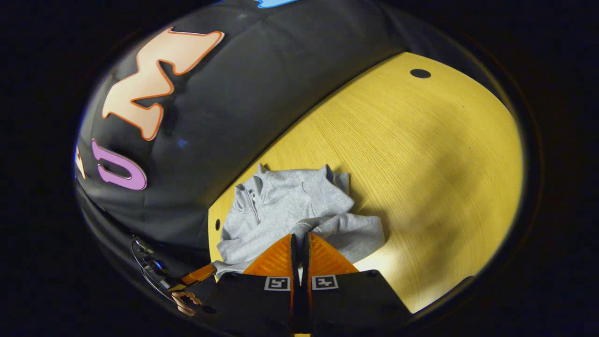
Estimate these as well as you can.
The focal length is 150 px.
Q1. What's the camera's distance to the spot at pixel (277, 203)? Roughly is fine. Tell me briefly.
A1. The spot at pixel (277, 203) lies at roughly 29 cm from the camera.

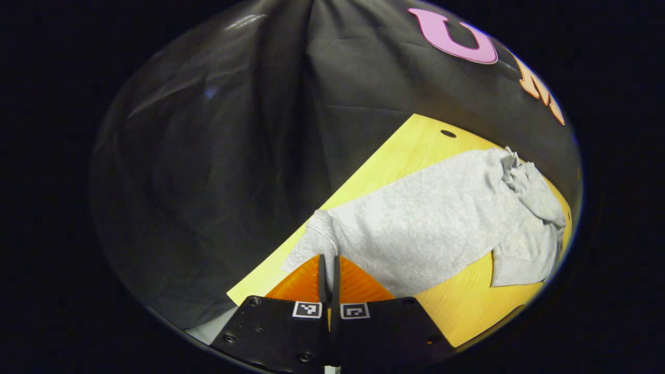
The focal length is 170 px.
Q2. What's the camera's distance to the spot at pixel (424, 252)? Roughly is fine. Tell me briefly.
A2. The spot at pixel (424, 252) lies at roughly 16 cm from the camera.

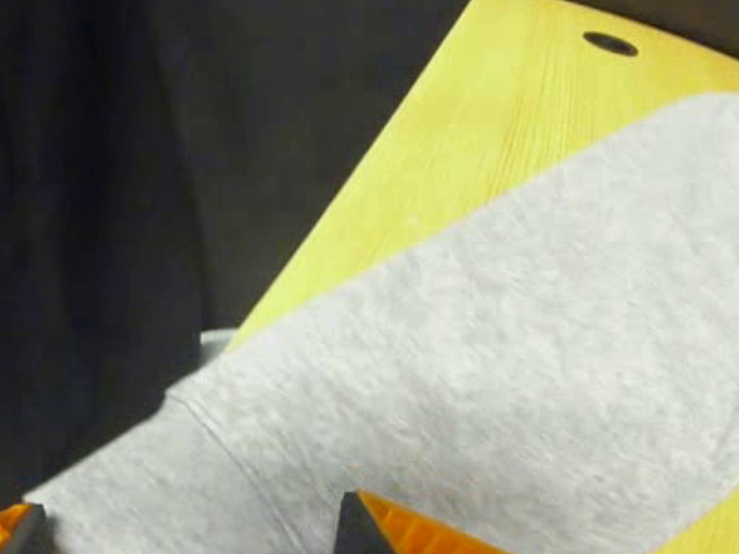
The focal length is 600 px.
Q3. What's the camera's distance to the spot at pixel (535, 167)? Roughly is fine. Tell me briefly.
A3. The spot at pixel (535, 167) lies at roughly 31 cm from the camera.

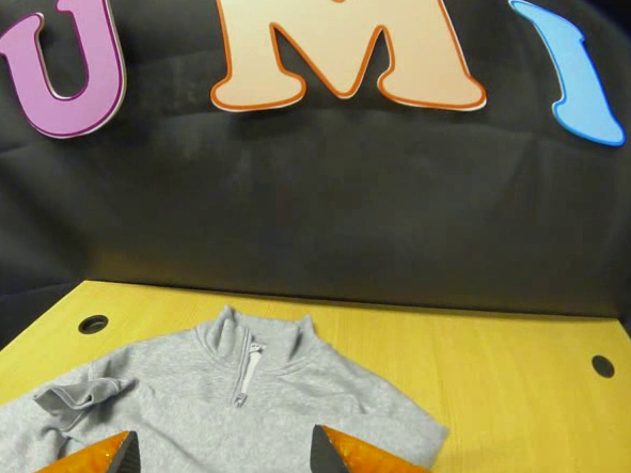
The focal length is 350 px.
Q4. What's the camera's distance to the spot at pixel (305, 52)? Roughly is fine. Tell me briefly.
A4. The spot at pixel (305, 52) lies at roughly 39 cm from the camera.

